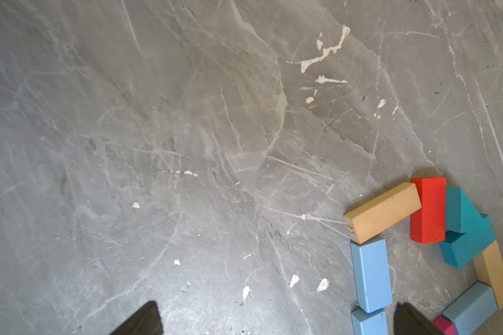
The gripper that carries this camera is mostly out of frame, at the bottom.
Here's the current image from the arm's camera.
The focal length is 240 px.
Q1. For the light blue block located at x=470, y=314, what's the left/right correction for the gripper? No need to be exact.
A1. Right: 213 millimeters.

Q2. Fingertips: closer than 120 millimeters to the tan block located at x=383, y=212?
A2. No.

Q3. What's the depth to the light blue block located at x=470, y=314? No need to be exact.
A3. 257 millimeters.

